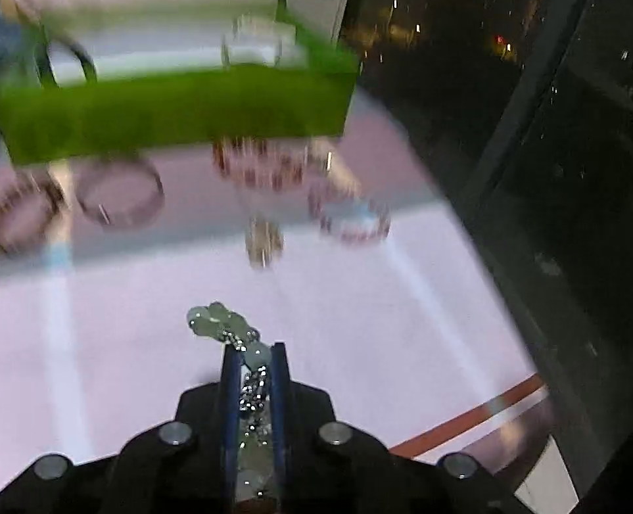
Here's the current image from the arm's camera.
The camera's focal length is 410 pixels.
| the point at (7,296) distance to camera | 18 cm |
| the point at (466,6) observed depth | 79 cm |
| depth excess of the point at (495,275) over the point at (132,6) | 52 cm |
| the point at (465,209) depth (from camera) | 91 cm |
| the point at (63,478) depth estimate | 5 cm |
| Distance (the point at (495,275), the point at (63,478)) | 94 cm |
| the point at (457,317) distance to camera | 25 cm |
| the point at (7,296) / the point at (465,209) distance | 92 cm |
